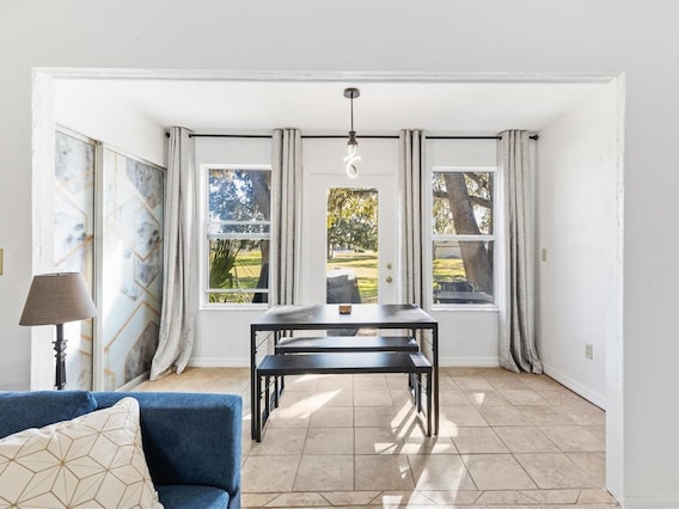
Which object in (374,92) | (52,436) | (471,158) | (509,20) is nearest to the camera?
(52,436)

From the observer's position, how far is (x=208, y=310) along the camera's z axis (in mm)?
4026

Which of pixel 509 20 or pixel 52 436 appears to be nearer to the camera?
pixel 52 436

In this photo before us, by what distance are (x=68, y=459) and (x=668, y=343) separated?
244 centimetres

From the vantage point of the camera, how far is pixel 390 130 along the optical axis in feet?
12.7

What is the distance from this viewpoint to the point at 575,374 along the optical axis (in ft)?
10.6

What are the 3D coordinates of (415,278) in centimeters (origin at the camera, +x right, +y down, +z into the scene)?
(78, 25, 383)

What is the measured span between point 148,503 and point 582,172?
362 centimetres

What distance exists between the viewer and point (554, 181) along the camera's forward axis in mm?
3577

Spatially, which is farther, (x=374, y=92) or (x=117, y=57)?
(x=374, y=92)

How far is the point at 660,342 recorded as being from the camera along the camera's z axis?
1.75 m

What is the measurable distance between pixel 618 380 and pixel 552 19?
69.5 inches

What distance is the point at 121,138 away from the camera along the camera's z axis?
317cm

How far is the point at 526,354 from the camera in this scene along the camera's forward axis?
3.80 m

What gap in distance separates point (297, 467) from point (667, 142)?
2559 millimetres

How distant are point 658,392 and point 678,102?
1396 mm

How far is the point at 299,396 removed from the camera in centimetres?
326

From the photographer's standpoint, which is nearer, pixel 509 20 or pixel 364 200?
pixel 509 20

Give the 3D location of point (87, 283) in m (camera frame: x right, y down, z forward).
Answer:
(-1.90, 0.22, 2.92)

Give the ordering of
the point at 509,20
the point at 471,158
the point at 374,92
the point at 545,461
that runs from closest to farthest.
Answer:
the point at 509,20, the point at 545,461, the point at 374,92, the point at 471,158

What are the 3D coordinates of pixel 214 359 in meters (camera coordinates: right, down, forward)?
(-1.31, 1.10, 4.01)

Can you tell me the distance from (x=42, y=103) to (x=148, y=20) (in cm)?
64

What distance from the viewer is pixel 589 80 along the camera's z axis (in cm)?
179
